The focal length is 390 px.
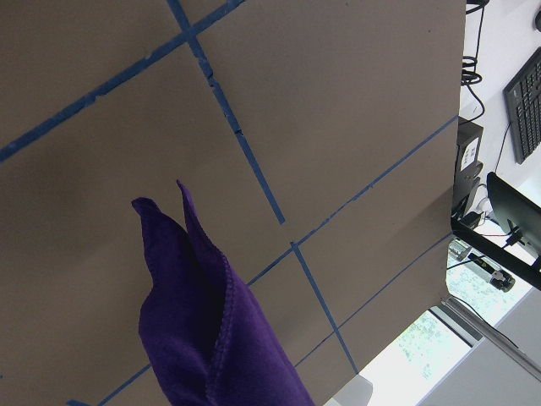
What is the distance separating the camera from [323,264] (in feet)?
2.487

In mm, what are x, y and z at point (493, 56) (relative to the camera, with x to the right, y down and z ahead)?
(502, -337, 885)

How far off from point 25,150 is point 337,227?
50.8cm

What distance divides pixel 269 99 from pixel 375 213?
392mm

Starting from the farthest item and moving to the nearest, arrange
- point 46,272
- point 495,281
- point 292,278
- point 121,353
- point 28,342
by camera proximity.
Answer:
point 495,281 > point 292,278 > point 121,353 > point 28,342 > point 46,272

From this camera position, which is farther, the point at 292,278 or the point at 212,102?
the point at 292,278

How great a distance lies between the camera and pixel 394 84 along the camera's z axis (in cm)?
58.4

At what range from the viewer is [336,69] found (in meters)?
0.502

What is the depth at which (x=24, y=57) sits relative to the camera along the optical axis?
12.04 inches

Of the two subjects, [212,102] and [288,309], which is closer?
[212,102]

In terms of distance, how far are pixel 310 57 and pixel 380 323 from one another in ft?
2.945

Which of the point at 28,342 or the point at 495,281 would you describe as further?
the point at 495,281

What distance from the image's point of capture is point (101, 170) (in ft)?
1.293

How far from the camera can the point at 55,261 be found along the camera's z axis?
421mm

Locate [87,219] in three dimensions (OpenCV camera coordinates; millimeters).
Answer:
(-194, 15, 415)

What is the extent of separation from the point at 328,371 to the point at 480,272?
603 mm

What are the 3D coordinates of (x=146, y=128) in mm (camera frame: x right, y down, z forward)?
(-125, -77, 397)

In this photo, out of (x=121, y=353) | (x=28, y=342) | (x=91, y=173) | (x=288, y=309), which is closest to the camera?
(x=91, y=173)

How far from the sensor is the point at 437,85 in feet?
2.126

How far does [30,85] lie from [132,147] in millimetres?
105

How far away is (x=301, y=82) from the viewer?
0.480 metres

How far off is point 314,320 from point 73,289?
0.559 metres

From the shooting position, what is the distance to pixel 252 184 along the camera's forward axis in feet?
1.731
